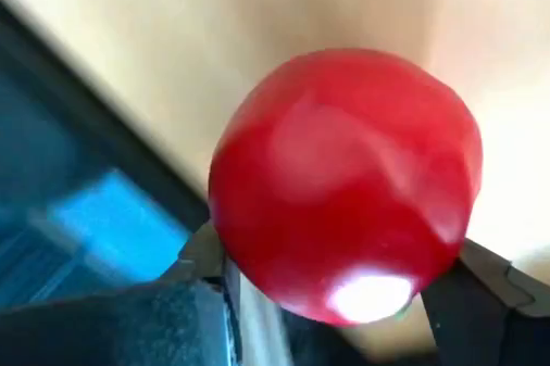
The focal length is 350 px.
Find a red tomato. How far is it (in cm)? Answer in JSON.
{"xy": [347, 177], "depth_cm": 6.3}
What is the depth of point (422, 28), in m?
0.110
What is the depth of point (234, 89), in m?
0.138
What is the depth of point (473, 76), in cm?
11.5
